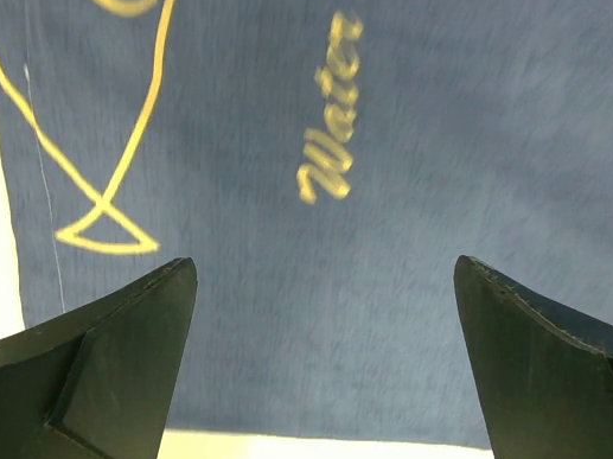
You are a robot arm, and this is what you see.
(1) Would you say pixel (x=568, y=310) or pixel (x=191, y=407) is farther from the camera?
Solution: Pixel (x=191, y=407)
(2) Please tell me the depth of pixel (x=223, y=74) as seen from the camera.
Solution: Approx. 200 mm
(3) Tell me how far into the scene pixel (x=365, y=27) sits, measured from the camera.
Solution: Approx. 192 mm
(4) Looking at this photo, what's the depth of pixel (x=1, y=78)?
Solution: Approx. 201 mm
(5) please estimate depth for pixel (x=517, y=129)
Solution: Approx. 207 mm
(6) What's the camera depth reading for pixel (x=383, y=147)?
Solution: Approx. 212 mm
